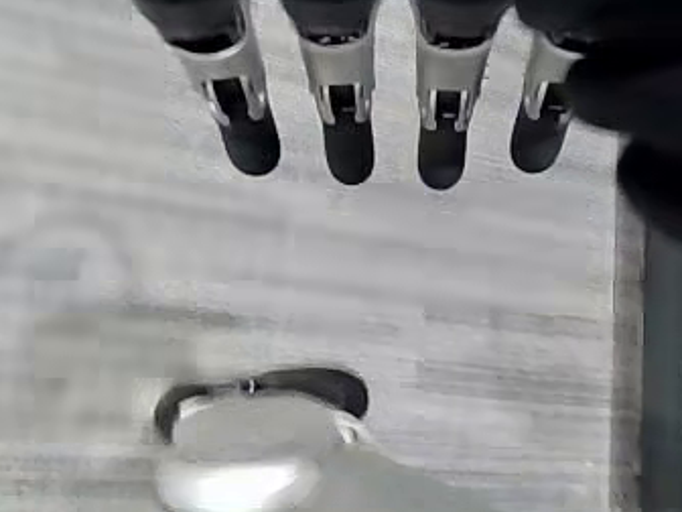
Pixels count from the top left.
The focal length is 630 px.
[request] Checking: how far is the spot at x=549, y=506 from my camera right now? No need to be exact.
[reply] 64 cm
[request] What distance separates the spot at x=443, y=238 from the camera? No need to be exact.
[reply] 68 cm
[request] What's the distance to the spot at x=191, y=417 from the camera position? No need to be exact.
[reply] 36 cm
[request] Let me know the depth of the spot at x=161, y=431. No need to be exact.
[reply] 58 cm
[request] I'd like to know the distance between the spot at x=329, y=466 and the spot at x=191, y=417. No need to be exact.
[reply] 13 cm
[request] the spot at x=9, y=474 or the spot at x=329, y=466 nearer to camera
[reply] the spot at x=329, y=466
